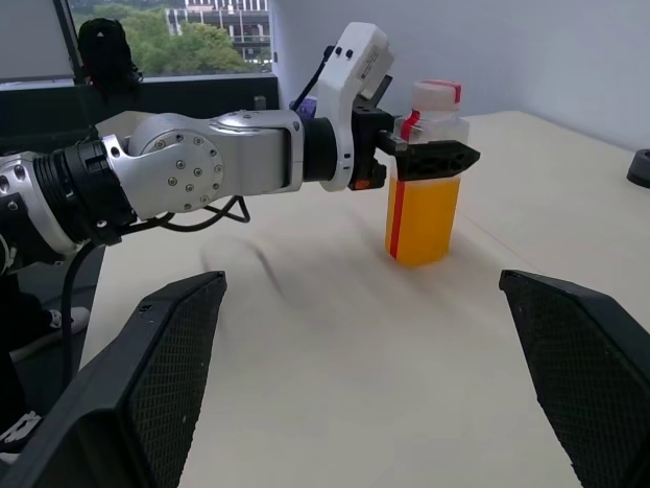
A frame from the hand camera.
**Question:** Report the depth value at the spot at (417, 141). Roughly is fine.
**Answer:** about 0.34 meters

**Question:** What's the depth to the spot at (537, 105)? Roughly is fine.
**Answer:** about 0.82 meters

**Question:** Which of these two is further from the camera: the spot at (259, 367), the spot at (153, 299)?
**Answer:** the spot at (259, 367)

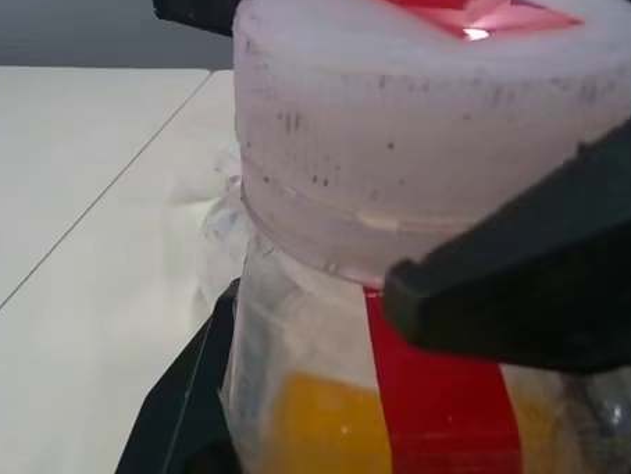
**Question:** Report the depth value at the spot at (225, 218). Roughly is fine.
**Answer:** about 0.35 meters

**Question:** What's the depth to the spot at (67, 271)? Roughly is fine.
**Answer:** about 0.32 meters

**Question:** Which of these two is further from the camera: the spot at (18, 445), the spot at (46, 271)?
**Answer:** the spot at (46, 271)

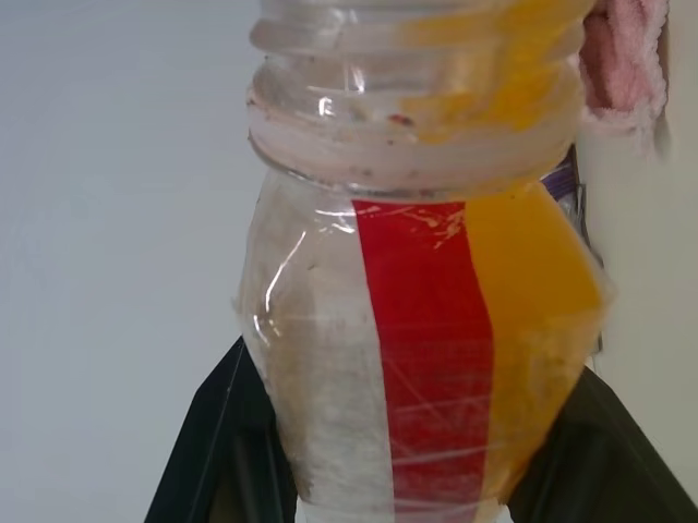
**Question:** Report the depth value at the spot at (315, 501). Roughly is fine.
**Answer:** about 0.07 meters

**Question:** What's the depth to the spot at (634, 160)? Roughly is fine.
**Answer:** about 0.34 meters

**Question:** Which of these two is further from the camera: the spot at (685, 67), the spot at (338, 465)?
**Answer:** the spot at (685, 67)

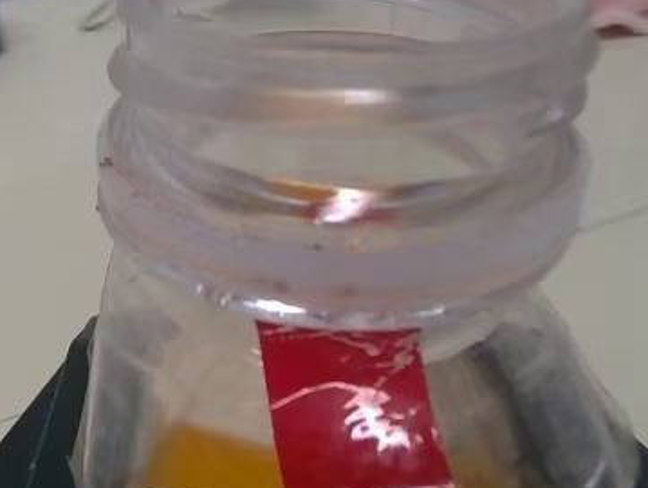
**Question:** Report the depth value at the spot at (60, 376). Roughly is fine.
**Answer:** about 0.07 meters

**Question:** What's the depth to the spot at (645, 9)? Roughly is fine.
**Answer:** about 0.47 meters

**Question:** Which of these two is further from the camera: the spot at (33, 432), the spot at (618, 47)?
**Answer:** the spot at (618, 47)

